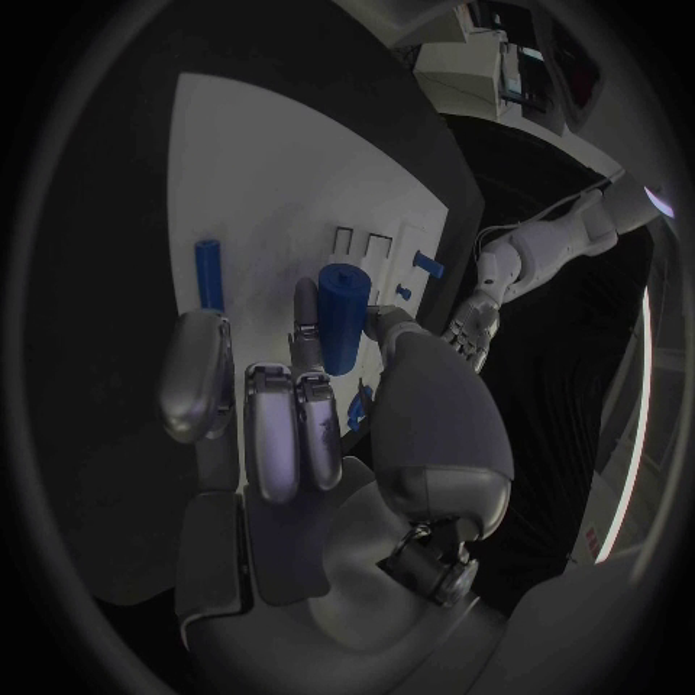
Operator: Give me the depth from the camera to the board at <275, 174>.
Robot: 103 millimeters.
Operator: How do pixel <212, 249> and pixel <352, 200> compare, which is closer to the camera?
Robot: Pixel <212, 249>.
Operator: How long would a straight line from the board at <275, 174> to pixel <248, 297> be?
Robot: 70 millimeters.
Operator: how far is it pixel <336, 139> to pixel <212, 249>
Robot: 112 millimeters.
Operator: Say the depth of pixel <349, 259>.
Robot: 167 millimeters.
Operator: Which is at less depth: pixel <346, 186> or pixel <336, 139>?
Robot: Pixel <336, 139>.
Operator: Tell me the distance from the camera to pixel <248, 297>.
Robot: 127 millimeters.
